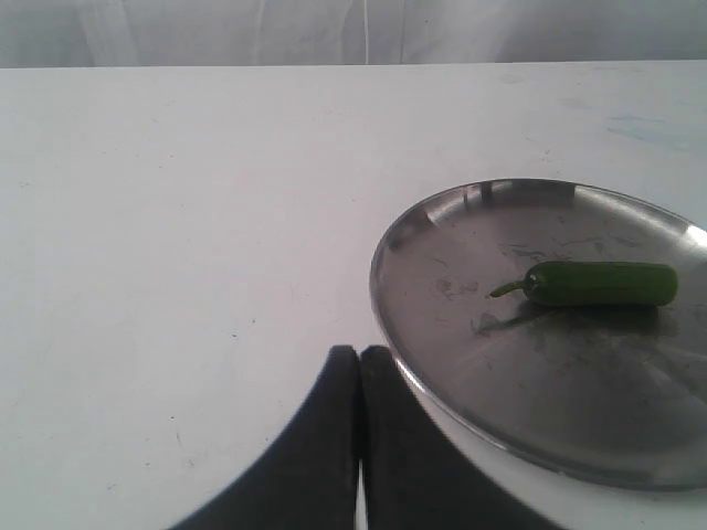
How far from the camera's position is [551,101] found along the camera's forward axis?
644mm

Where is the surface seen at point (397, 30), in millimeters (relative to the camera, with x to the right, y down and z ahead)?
(60, -278, 723)

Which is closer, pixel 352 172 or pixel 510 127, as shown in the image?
pixel 352 172

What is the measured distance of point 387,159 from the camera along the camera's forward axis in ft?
1.676

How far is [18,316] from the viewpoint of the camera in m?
0.331

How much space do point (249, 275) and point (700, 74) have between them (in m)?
0.697

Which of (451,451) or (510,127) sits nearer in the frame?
(451,451)

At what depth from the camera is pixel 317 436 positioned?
0.081 meters

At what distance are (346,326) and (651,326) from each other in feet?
0.604

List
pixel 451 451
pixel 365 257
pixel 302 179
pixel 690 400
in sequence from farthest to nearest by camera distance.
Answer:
pixel 302 179
pixel 365 257
pixel 690 400
pixel 451 451

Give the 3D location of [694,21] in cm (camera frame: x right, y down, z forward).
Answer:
(46.3, -29.6, 74.1)

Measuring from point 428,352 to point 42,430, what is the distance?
0.657ft

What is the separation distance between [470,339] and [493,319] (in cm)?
2.4

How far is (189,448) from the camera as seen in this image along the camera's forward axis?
259mm

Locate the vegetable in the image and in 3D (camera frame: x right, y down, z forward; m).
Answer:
[597, 283], at (0.149, 0.026, 0.332)

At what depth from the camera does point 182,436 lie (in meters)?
0.264

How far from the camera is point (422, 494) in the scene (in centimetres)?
6.6

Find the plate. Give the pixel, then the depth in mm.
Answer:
(442,410), 279 mm

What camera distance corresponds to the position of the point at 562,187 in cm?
44.2
